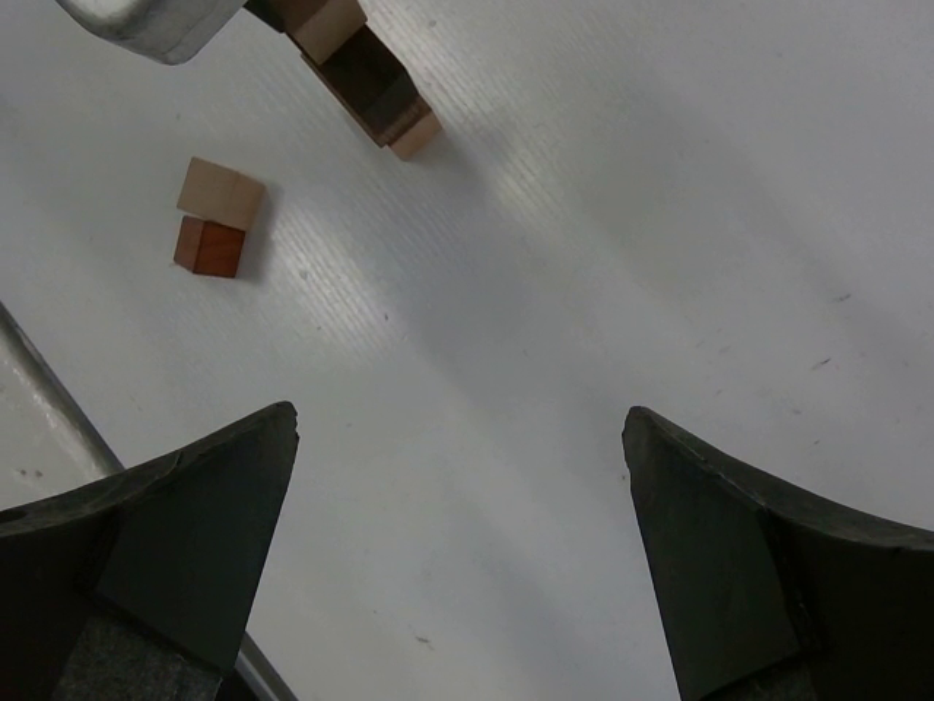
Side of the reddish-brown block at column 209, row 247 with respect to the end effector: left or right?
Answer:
left
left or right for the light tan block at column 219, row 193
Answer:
left
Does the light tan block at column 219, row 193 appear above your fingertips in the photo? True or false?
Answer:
True.
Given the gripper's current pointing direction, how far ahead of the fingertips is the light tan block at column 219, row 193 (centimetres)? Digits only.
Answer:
18.2
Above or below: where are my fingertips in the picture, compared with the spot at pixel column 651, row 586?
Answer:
Above.
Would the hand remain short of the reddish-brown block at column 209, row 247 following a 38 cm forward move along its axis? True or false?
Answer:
False.
